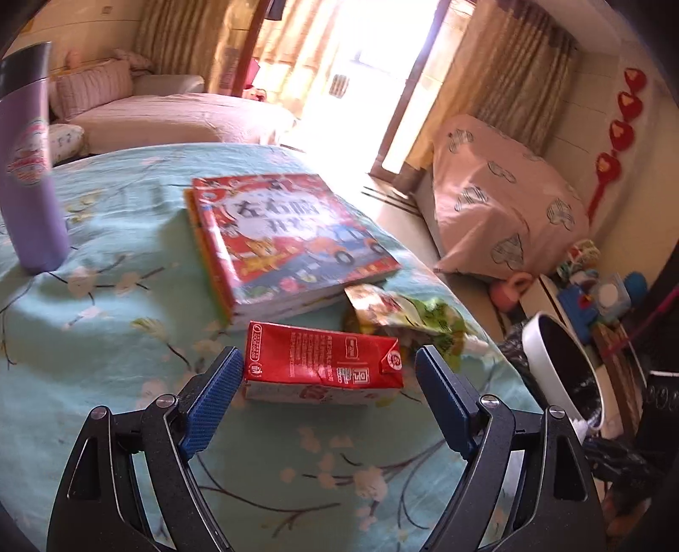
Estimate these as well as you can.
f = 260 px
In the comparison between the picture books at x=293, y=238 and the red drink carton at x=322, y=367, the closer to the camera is the red drink carton.
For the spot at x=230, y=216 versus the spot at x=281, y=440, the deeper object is the spot at x=230, y=216.
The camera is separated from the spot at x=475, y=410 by 66 mm.
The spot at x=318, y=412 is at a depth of 150 mm.
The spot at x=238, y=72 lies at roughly 1590 mm from the camera.
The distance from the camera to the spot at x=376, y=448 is 141 mm.
